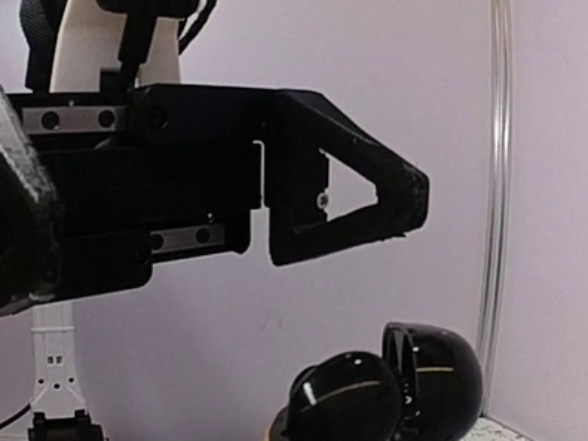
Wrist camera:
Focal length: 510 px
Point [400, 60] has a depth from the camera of 88.6 centimeters.
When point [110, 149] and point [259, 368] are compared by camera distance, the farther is point [259, 368].
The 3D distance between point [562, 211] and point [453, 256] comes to 23.0 centimeters.
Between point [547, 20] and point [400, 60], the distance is 30.9 centimeters.
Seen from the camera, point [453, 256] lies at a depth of 94.5 centimeters.
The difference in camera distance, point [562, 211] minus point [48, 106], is 65.5 centimeters.
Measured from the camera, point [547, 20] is 84.1 centimeters away.
